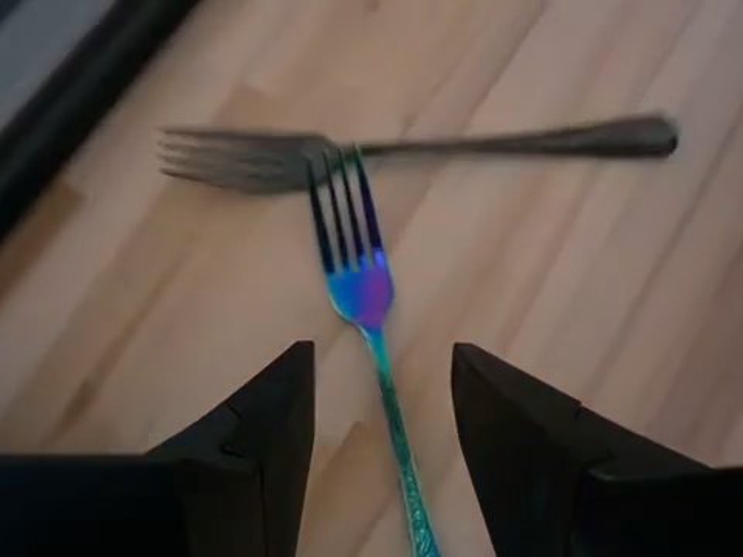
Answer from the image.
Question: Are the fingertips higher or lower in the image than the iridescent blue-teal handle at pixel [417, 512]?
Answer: The fingertips are higher in the image.

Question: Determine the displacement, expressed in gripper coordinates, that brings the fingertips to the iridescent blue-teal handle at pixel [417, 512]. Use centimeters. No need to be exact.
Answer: Move 1 cm to the right, 8 cm down and 4 cm forward.

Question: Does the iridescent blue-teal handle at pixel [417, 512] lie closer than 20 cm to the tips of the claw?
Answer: Yes

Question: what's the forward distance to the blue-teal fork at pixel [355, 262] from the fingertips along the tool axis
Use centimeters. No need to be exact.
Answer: Something like 9 cm.

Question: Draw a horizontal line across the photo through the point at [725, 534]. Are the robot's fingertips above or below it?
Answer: In the photo, the robot's fingertips are above the point at [725, 534].

